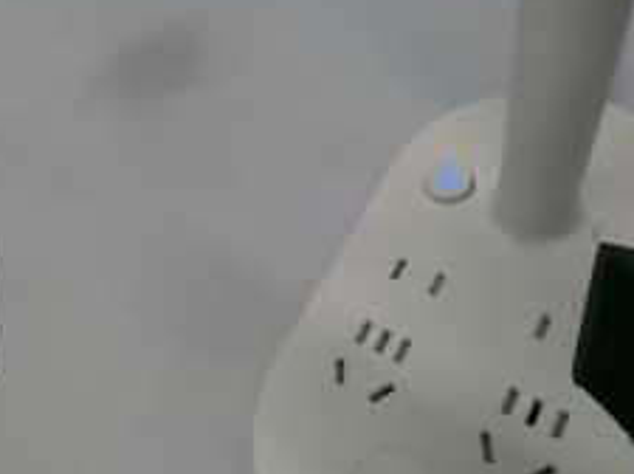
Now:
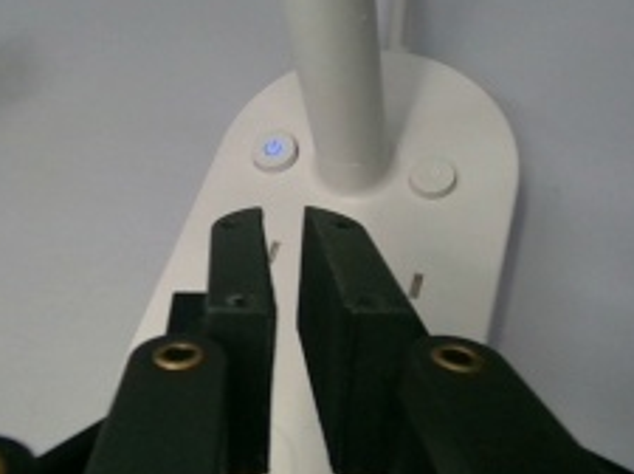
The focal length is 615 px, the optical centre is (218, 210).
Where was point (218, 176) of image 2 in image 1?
[384, 198]
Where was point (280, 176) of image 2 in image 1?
[451, 208]
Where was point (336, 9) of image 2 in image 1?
[580, 59]
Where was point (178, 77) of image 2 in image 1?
[343, 90]
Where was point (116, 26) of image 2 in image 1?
[284, 30]
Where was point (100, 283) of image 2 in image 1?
[244, 282]
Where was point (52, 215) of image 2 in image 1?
[202, 207]
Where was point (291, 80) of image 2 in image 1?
[472, 112]
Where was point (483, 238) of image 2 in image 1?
out of view
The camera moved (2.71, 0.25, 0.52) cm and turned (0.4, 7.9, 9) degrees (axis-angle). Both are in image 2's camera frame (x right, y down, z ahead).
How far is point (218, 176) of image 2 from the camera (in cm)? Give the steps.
In image 1: (384, 198)
Lens distortion: small
Corrected for the turn = (384, 198) rotated by (-0.4, -7.9, -9) degrees = (293, 184)
Parallax in x = 293 - 218 = 75 px
Pixels from centre = 293 - 218 = 75 px
Depth = (focal length * move right - pixels from centre * move ahead) / parallax = (615 * 2.71 - 75 * 0.52) / 75 = (1666.65 - 39) / 75 = 1627.65 / 75 = 21.7 cm
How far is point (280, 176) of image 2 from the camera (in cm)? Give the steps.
In image 1: (451, 208)
Lens distortion: small
Corrected for the turn = (451, 208) rotated by (-0.4, -7.9, -9) degrees = (356, 184)
Parallax in x = 356 - 280 = 76 px
Pixels from centre = 356 - 218 = 138 px
Depth = (focal length * move right - pixels from centre * move ahead) / parallax = (615 * 2.71 - 138 * 0.52) / 76 = (1666.65 - 71.76) / 76 = 1594.89 / 76 = 21.0 cm
